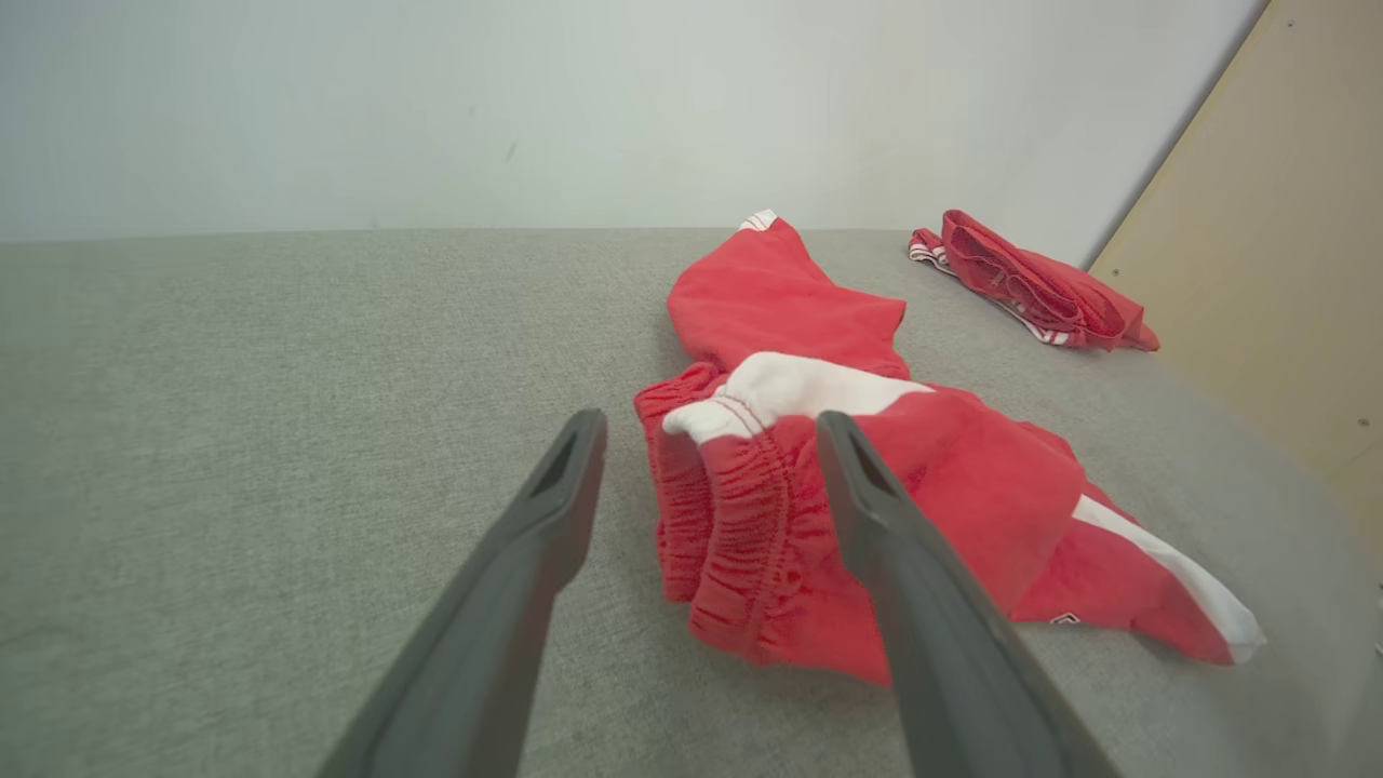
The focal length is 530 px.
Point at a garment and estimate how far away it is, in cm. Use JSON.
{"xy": [1073, 311], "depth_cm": 37.4}
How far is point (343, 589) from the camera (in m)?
0.138
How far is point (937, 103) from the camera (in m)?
0.671
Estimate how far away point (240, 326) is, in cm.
20.7
